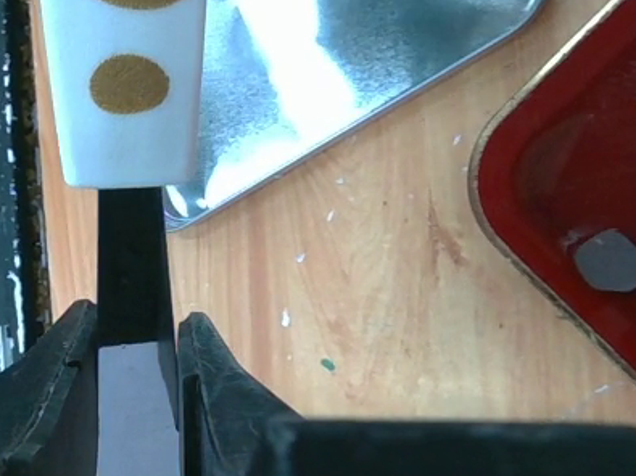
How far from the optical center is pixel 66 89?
0.338ft

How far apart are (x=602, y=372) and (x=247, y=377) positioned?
175 mm

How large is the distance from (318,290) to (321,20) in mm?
106

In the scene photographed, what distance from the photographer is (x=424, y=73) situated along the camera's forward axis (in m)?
0.260

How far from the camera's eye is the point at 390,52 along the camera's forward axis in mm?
265

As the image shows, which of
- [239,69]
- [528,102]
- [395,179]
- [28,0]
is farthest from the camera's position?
[28,0]

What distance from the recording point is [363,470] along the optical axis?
3.4 centimetres

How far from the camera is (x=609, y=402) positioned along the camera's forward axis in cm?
24.4

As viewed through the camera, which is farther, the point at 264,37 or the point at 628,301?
the point at 264,37

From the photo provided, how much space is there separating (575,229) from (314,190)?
3.66 inches

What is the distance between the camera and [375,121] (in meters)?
0.271

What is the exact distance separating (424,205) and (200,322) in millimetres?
148

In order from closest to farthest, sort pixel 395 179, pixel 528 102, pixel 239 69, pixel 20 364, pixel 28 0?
pixel 20 364 → pixel 528 102 → pixel 395 179 → pixel 239 69 → pixel 28 0

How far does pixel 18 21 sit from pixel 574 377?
12.52 inches

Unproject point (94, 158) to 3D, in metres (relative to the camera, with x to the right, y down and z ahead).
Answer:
(-0.037, -0.013, 0.112)

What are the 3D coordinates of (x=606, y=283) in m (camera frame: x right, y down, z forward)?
(0.085, 0.014, 0.231)

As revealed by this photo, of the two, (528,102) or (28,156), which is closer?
(528,102)

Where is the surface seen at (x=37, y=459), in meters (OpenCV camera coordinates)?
(-0.032, 0.026, 0.076)

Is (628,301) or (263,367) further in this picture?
(263,367)

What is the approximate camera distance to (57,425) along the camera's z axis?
0.288 ft

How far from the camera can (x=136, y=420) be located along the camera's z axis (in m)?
0.125

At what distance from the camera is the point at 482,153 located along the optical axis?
0.235 meters
